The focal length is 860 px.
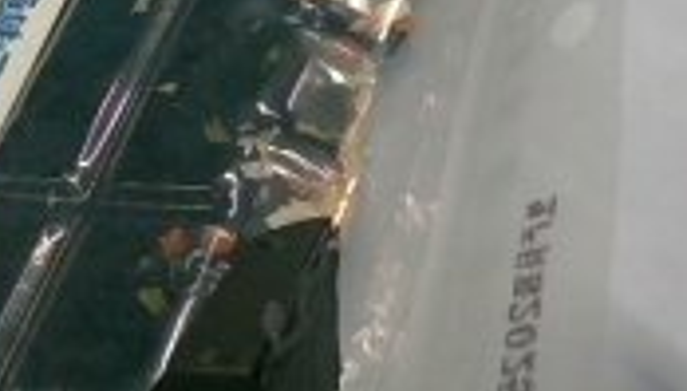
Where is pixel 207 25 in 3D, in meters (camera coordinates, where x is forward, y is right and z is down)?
(0.159, -0.023, -0.030)

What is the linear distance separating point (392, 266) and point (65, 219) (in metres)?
0.053

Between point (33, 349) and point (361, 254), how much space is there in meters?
0.053

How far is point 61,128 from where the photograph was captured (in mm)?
154

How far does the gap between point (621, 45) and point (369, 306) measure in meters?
0.069

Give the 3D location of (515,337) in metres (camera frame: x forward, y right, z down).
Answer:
(0.134, 0.028, 0.023)

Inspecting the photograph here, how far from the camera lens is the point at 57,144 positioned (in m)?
0.152

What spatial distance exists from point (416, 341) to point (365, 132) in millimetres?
37

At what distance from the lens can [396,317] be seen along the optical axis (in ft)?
0.466

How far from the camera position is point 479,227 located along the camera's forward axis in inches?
5.77

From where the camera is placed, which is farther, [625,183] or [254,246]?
[625,183]

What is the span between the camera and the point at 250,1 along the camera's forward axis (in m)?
0.159

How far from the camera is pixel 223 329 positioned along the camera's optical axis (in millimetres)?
78

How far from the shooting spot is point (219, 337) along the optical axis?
0.077m

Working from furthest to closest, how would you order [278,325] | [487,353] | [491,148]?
[491,148]
[487,353]
[278,325]

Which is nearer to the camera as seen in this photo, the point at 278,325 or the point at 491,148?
the point at 278,325

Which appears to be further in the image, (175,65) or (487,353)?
(175,65)

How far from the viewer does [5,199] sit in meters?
0.149

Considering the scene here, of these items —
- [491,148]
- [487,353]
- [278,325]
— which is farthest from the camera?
[491,148]

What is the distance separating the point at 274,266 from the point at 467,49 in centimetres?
9.3

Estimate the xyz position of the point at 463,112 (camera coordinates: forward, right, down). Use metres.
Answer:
(0.160, 0.023, -0.015)

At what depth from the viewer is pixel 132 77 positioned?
0.157m
